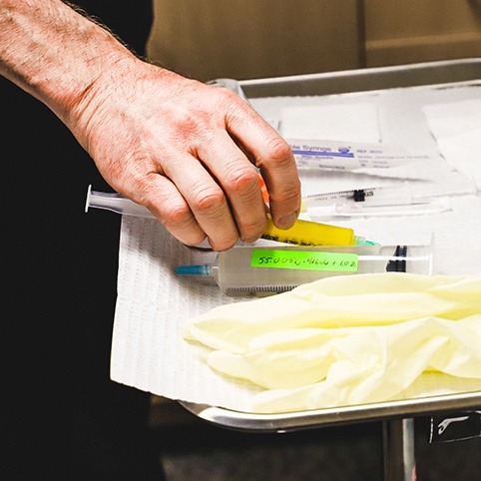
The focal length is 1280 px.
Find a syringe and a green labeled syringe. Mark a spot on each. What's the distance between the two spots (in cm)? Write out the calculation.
Syringe: pixel (270, 234), depth ~ 79.7 cm
Green labeled syringe: pixel (303, 265), depth ~ 77.4 cm
Difference in the image plane ~ 2.7 cm
Depth difference = 79.7 - 77.4 = 2.3 cm
Distance = sqrt(difference in the image plane**2 + depth difference**2) = sqrt(2.7**2 + 2.3**2) = 3.5 cm
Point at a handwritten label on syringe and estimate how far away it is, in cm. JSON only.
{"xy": [304, 259], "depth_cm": 77.6}
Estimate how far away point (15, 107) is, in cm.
91.7
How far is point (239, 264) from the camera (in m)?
0.784
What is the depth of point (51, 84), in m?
0.802
